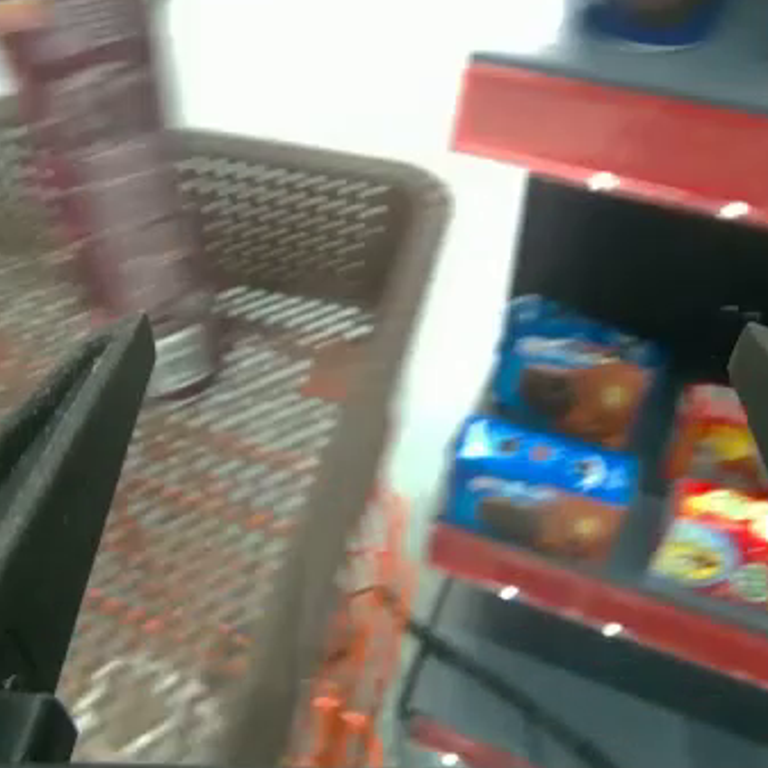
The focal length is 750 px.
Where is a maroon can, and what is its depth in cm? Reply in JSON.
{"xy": [67, 14], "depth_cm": 21.3}
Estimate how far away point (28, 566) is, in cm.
8.6
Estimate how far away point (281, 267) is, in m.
0.39
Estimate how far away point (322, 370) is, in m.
0.38
